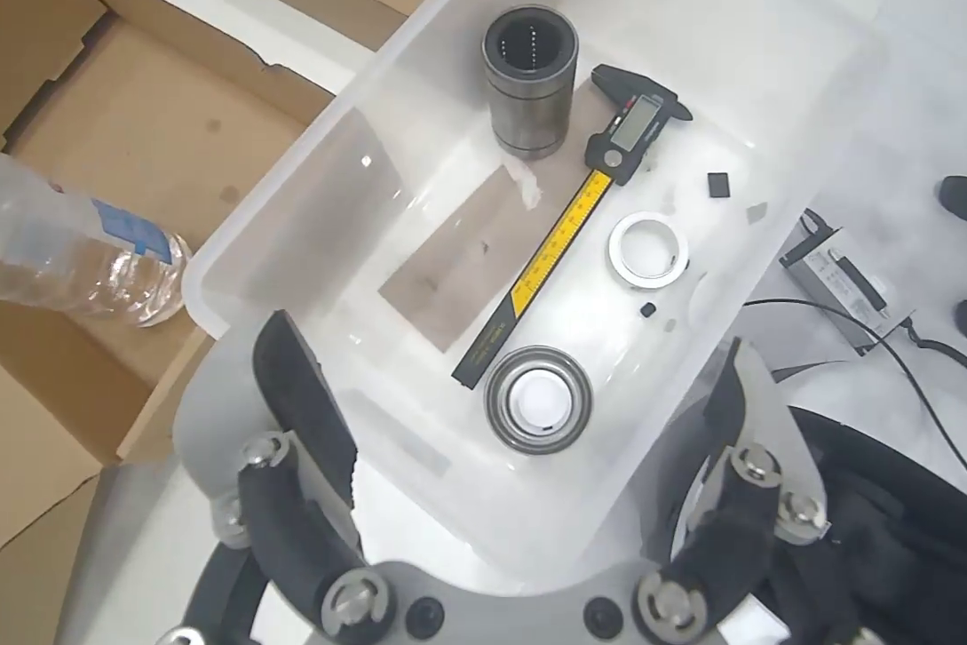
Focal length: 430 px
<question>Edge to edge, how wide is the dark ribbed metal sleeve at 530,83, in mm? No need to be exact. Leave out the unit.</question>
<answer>46</answer>
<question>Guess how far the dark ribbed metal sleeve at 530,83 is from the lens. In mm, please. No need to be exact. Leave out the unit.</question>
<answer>214</answer>
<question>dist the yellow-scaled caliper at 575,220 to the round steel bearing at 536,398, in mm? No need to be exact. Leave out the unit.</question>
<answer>113</answer>
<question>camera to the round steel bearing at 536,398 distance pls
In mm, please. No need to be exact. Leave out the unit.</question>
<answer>251</answer>
